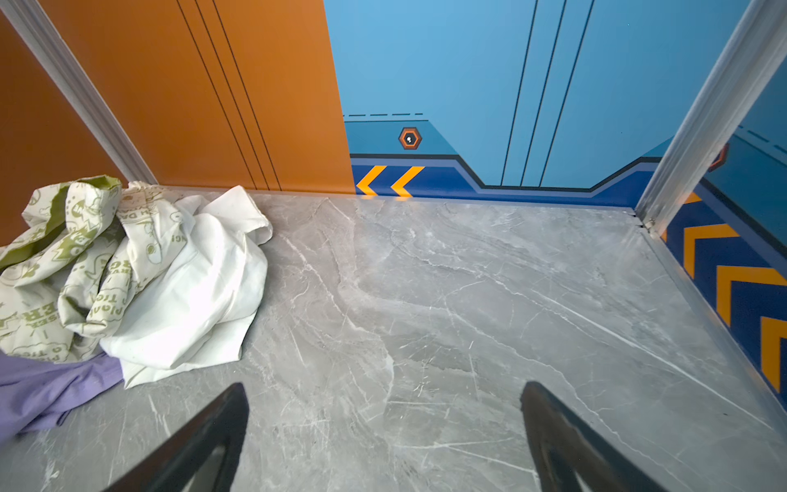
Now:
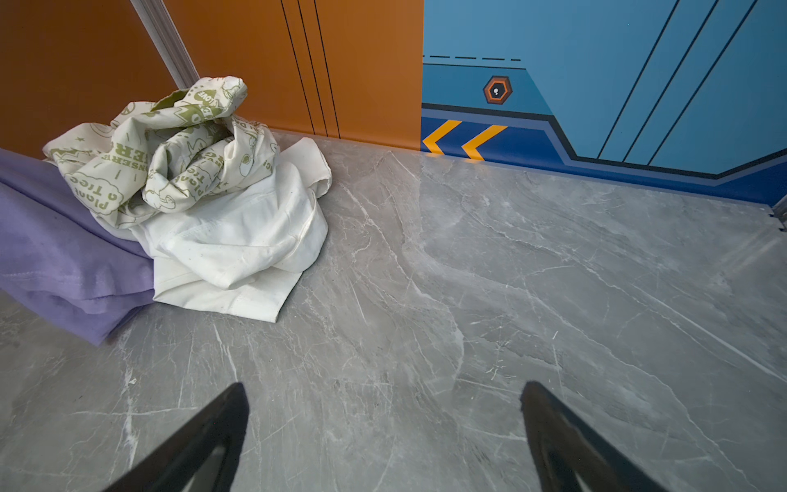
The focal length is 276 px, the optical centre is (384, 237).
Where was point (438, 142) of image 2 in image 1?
[370, 185]
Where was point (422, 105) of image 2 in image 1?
[350, 155]
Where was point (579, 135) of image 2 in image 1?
[482, 168]
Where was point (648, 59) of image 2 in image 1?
[516, 107]
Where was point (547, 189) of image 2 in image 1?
[463, 216]
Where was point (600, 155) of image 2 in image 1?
[502, 182]
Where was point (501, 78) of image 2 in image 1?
[410, 129]
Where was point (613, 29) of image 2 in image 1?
[485, 87]
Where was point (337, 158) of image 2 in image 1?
[277, 210]
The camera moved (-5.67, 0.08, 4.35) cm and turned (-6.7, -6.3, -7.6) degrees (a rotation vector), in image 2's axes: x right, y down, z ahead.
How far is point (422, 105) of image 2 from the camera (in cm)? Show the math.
In image 1: (350, 155)
Lens distortion: small
Without the rotation = (350, 155) rotated by (6.7, 6.3, 7.6) degrees = (393, 117)
Shift in x = 393 - 422 = -29 px
Pixels from centre = 393 - 384 = 9 px
Depth = (focal length * move right - pixels from centre * move ahead) / shift = (276 * (-5.67) - 9 * 4.35) / (-29) = (-1564.92 - 39.15) / (-29) = -1604.07 / (-29) = 55.3 cm
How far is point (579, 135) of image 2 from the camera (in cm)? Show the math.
In image 1: (482, 168)
Lens distortion: small
Without the rotation = (482, 168) rotated by (6.7, 6.3, 7.6) degrees = (533, 145)
Shift in x = 533 - 579 = -46 px
Pixels from centre = 533 - 384 = 149 px
Depth = (focal length * move right - pixels from centre * move ahead) / shift = (276 * (-5.67) - 149 * 4.35) / (-46) = (-1564.92 - 648.15) / (-46) = -2213.07 / (-46) = 48.1 cm
